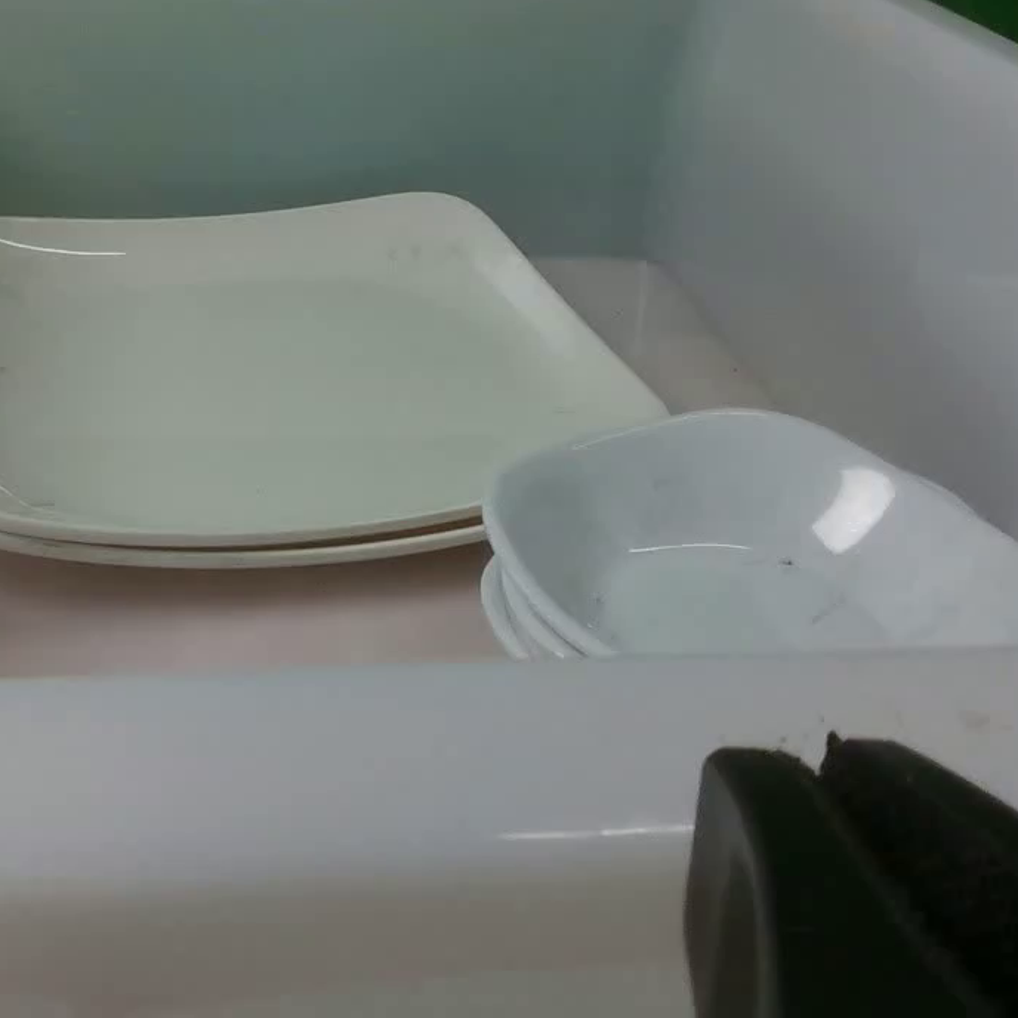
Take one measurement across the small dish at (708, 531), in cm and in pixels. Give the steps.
Actual span ≈ 12.3 cm
Opposite edges: (491, 538), (989, 523)
Span in the image = √((989 - 491)² + (538 - 523)²) = 498 px
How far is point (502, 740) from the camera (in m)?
0.14
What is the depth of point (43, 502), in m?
0.41
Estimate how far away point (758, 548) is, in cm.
36.6
